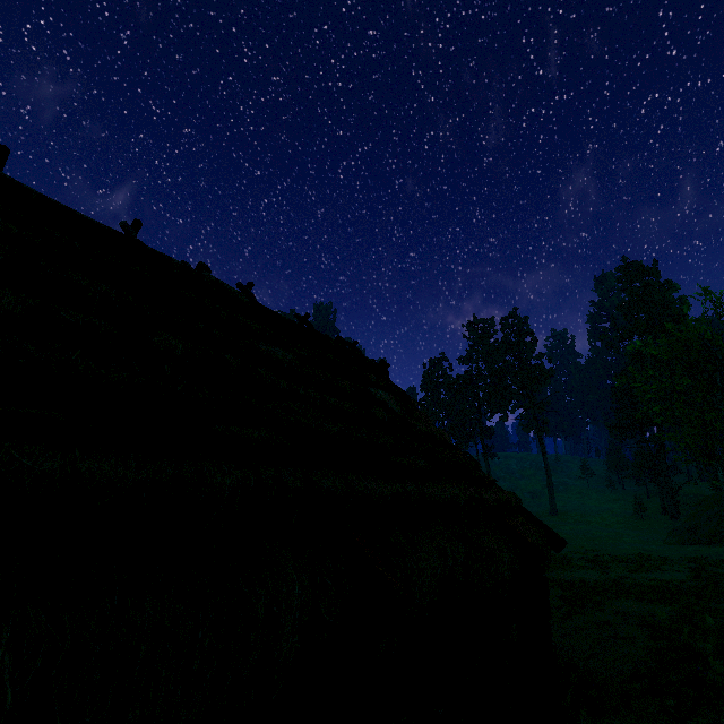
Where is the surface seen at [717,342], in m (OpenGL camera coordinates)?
(33.97, 1.89, -34.56)

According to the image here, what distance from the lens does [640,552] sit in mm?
30484

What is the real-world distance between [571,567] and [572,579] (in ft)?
13.9

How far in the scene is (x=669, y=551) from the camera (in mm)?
30797

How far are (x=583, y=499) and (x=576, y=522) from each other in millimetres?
21381

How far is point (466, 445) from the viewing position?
6612 cm

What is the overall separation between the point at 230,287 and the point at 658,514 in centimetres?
7505

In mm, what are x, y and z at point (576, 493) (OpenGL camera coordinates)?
(44636, -27441, -75375)

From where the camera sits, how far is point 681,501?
205 feet

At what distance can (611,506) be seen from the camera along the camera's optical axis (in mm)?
63156

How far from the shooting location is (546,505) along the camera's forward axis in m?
70.0

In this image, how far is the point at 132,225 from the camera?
20.0 feet

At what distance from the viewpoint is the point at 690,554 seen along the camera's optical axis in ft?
93.1

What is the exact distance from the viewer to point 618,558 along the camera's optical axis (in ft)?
85.1

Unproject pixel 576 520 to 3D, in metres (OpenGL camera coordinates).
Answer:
(31.96, -23.70, -53.97)
